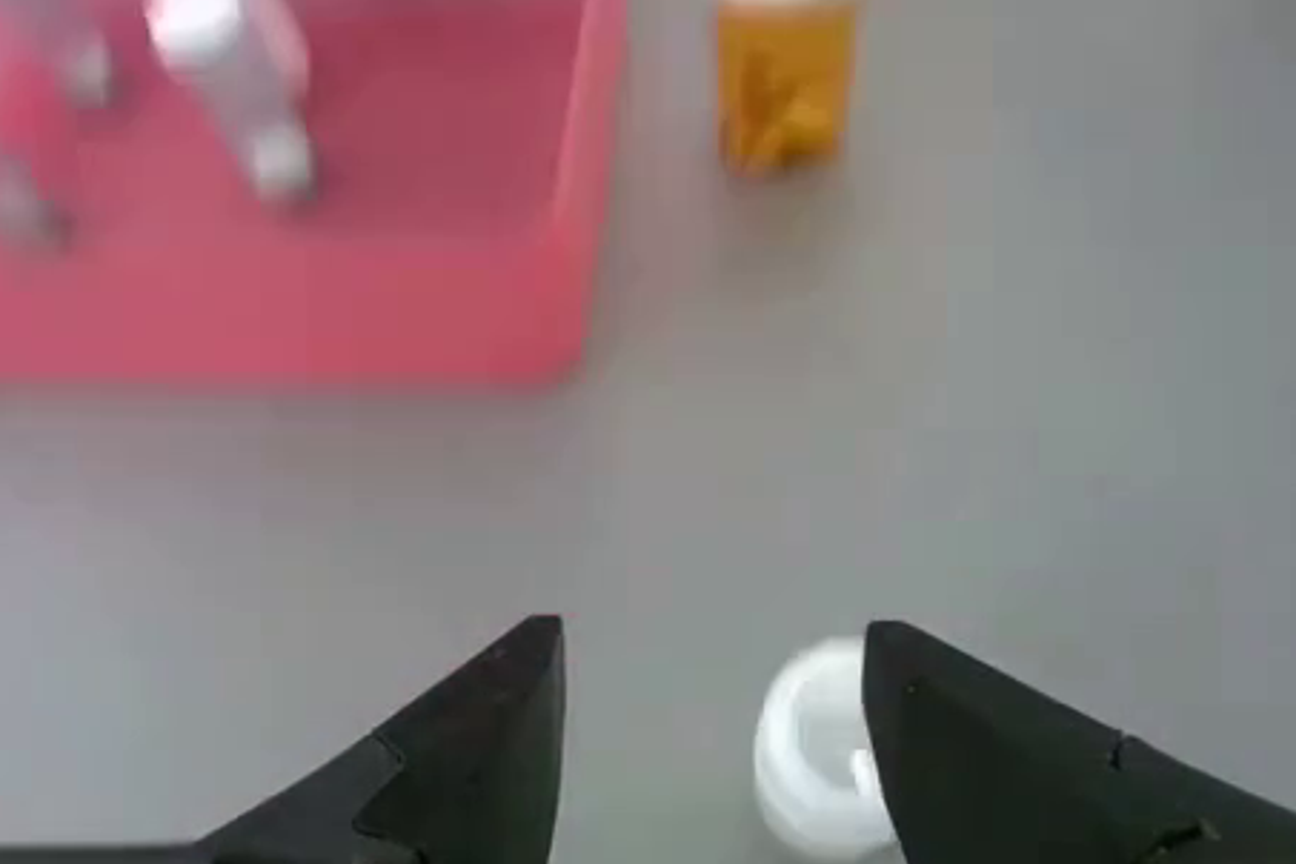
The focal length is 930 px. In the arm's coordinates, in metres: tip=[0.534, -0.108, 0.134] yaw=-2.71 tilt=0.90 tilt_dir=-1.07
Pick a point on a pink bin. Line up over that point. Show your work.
Pink bin: pixel (407, 287)
Going straight down, the gripper lands at: (724, 843)
Gap right in the image ≈ -0.068 m
Gap up in the image ≈ 0.113 m
Image right, in the arm's axes = (cos(yaw), sin(yaw)) = (cos(-2.71), sin(-2.71)) = (-0.908, -0.418)
Image up, in the arm's axes = (-sin(yaw), cos(yaw)) = (0.418, -0.908)
Move = gap right × image right + gap up × image up = -0.068 × (-0.908, -0.418) + 0.113 × (0.418, -0.908) = (0.109, -0.074) m
New position = tip + move = (0.534, -0.108) + (0.109, -0.074) = (0.643, -0.182) m
Length of the move = √(0.109² + (-0.074)²) = 0.132 m
Already lined up (within 0.02 m)? 0.132 ≥ 0.02, so no
